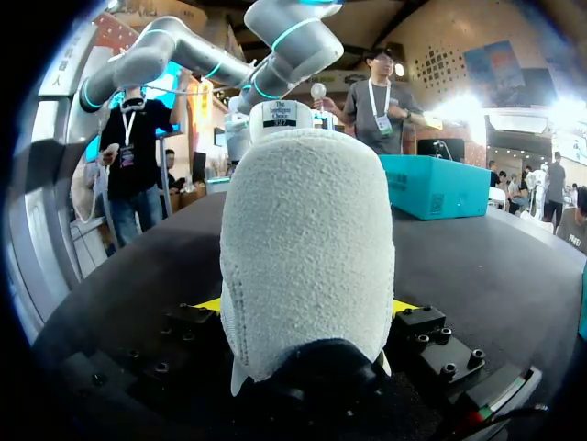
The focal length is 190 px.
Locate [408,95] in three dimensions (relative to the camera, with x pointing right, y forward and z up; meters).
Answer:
(0.670, 0.920, 0.858)

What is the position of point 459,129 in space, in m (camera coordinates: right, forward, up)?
(4.618, 3.917, 2.933)

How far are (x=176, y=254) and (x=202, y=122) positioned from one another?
5101 millimetres

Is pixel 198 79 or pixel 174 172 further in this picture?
pixel 198 79

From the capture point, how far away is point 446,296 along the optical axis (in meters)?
0.15

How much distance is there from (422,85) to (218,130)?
6.64m

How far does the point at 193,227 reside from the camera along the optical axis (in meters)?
0.37

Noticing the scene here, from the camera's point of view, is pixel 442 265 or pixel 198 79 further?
pixel 198 79

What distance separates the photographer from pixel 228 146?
176.5cm

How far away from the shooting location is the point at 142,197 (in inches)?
31.95

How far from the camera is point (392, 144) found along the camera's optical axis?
1047 mm

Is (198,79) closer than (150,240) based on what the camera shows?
No

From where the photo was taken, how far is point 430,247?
0.25m

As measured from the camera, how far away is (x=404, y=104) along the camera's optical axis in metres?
0.94

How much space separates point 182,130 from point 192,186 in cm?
69.4

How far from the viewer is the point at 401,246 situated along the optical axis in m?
0.27

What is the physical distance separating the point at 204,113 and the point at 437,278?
18.014 ft

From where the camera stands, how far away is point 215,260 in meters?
0.24

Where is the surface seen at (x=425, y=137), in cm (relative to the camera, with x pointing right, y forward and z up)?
(380.0, 486.6, 283.9)

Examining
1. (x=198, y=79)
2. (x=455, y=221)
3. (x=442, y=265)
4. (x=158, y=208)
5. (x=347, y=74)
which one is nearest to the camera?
(x=442, y=265)

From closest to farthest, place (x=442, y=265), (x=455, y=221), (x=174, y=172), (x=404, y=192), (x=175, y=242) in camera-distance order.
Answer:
(x=442, y=265) < (x=175, y=242) < (x=455, y=221) < (x=404, y=192) < (x=174, y=172)

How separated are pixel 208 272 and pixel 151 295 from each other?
0.262ft

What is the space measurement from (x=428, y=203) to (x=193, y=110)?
497.4 centimetres
